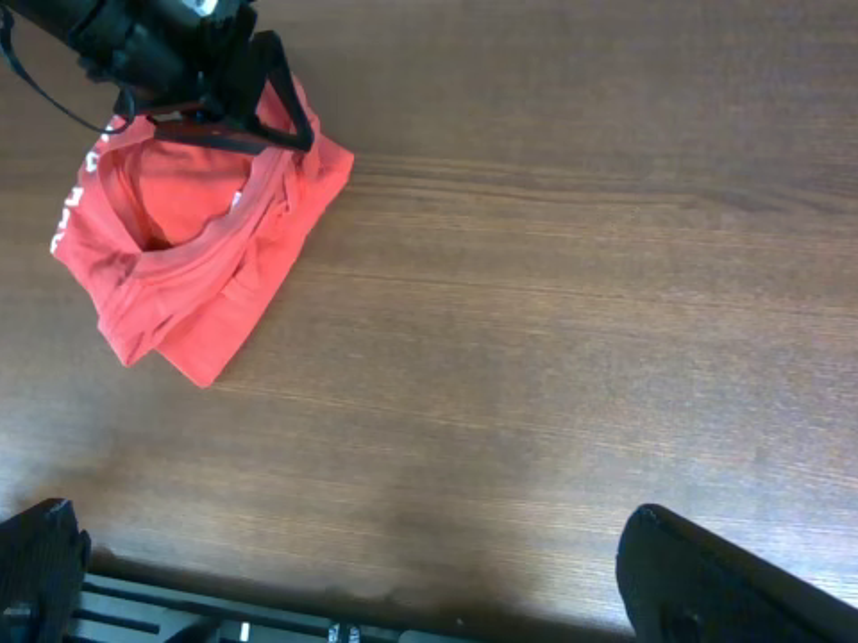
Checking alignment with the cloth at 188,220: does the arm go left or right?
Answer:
Confirmed: left.
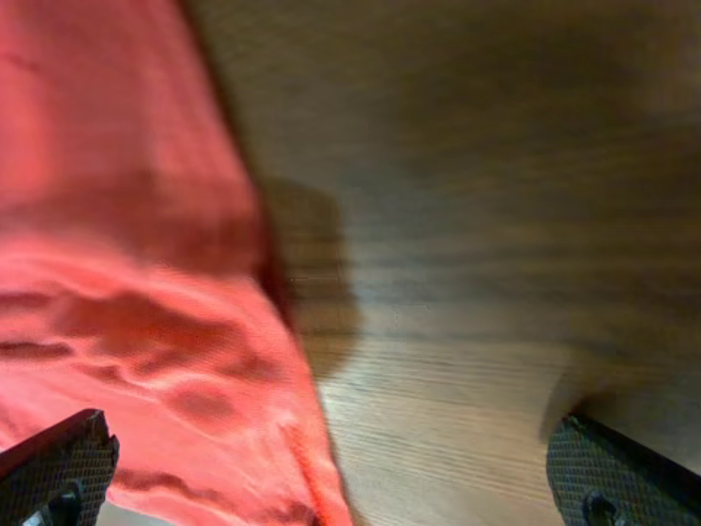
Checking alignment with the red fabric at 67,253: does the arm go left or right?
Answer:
Confirmed: left.
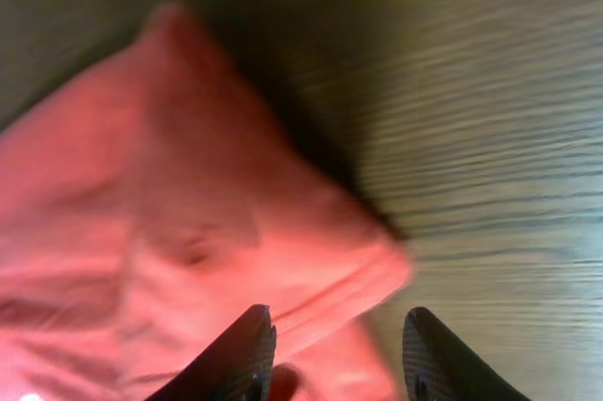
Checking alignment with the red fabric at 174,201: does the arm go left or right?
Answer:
Confirmed: left.
